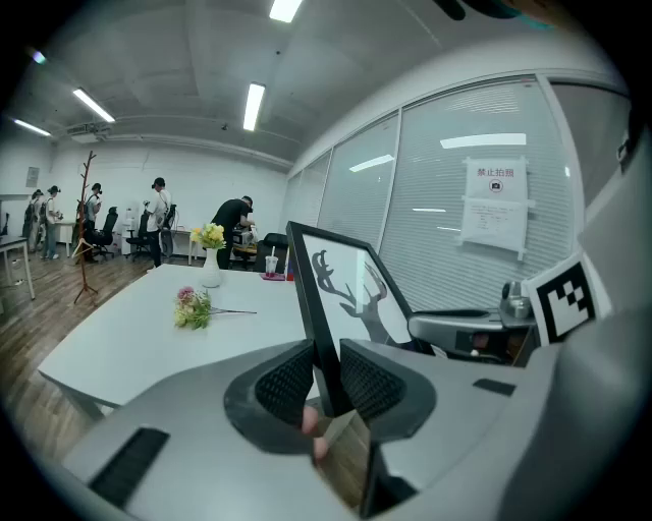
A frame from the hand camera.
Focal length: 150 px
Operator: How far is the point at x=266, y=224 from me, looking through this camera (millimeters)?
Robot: About 4215 mm from the camera.
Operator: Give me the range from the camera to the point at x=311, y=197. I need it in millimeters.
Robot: Approximately 2468 mm.
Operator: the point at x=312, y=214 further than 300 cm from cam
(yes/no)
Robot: No
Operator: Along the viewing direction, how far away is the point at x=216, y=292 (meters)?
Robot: About 0.676 m.
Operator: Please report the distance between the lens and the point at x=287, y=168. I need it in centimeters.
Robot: That's 399.4 cm.
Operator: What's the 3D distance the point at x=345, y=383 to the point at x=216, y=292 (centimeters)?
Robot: That's roughly 81.8 cm.
